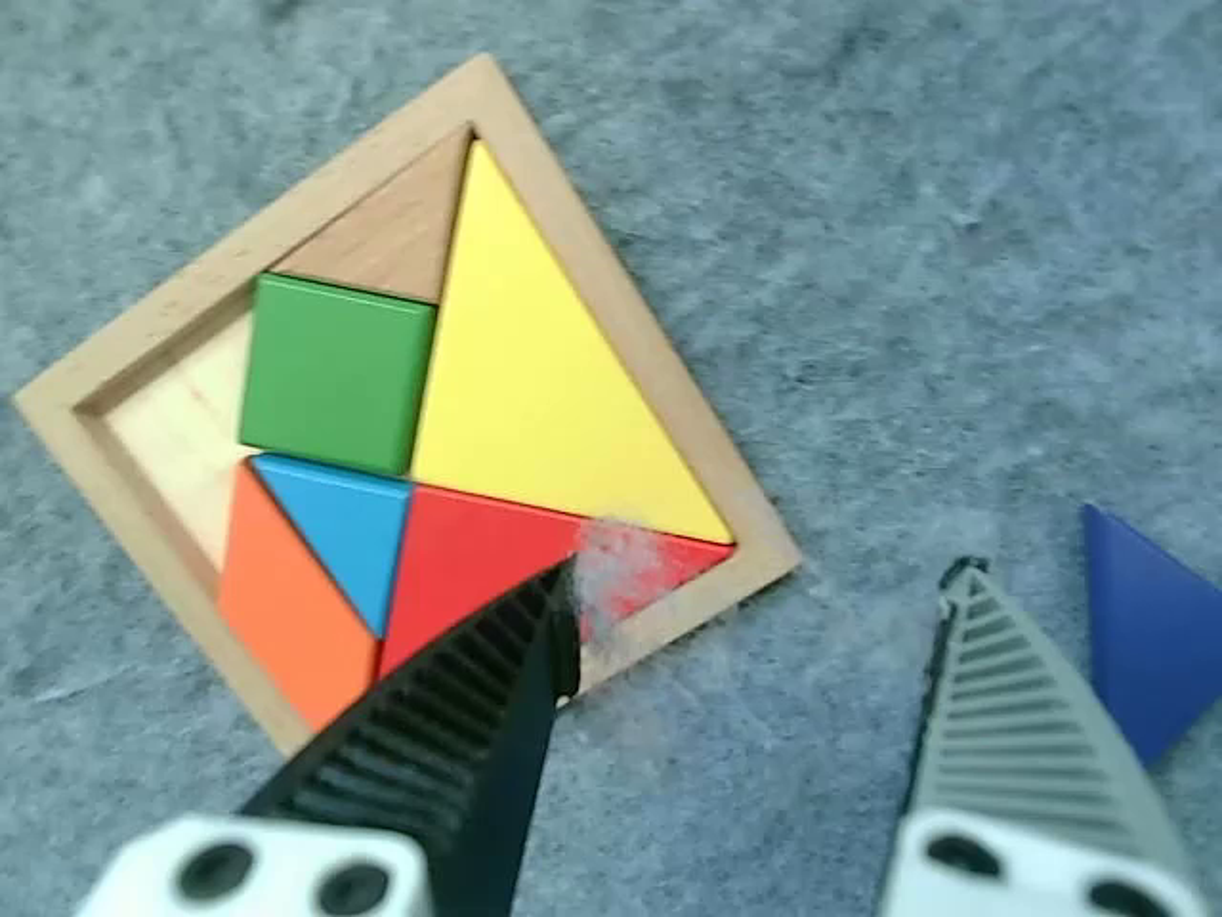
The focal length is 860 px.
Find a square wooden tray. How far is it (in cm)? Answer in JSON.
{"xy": [621, 316], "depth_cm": 17.0}
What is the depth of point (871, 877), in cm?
20.2
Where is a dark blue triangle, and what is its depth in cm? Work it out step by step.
Pixel: (1156, 619)
Endpoints: (1150, 541), (1163, 755)
Apparent span = sqrt((1163 - 1150)^2 + (755 - 541)^2) = 214 px
Actual span: about 4.6 cm
Distance from the camera = focal length * actual span / apparent span = 860 * 4.6 / 214 = 18.5 cm
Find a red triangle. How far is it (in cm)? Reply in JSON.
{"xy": [480, 558], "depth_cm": 18.1}
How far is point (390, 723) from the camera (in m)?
0.096
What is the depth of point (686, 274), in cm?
17.6
